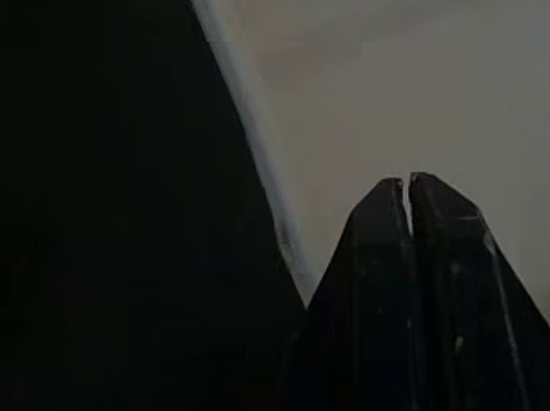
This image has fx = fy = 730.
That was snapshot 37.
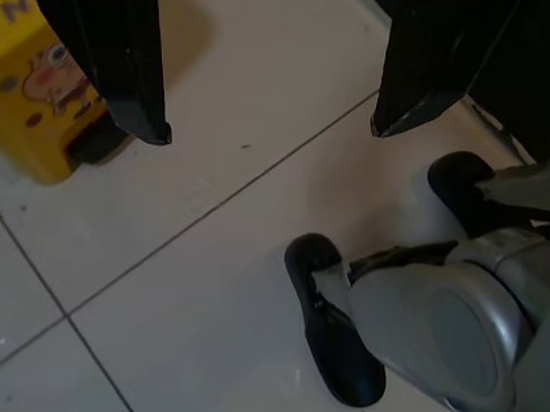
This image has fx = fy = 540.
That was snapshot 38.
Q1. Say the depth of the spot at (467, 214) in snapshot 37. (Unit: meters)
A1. 0.088m

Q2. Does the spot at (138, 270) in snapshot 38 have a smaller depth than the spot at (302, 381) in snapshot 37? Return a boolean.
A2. false

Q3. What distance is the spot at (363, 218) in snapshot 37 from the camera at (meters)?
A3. 0.091m

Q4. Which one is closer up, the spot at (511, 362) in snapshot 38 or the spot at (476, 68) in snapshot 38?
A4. the spot at (476, 68) in snapshot 38

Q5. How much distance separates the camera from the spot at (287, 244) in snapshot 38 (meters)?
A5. 0.631m

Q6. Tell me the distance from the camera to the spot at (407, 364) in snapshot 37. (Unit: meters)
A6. 0.072m

